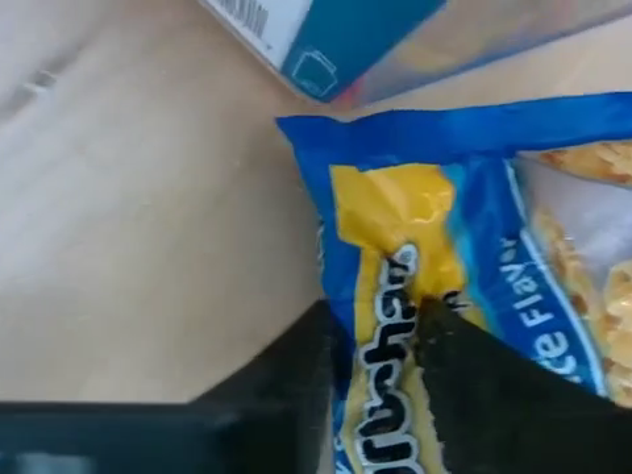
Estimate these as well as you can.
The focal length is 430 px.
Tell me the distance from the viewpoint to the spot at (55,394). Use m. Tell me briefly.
The spot at (55,394) is at a depth of 0.094m.
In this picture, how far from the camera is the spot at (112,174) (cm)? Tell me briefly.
The distance from the camera to the spot at (112,174) is 9.5cm.
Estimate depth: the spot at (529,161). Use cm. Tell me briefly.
The distance from the camera to the spot at (529,161) is 9.7cm.
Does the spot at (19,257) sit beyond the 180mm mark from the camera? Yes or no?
no
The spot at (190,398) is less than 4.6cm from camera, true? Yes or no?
no
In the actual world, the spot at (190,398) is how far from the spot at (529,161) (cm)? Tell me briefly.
The Euclidean distance from the spot at (190,398) to the spot at (529,161) measures 9.8cm.
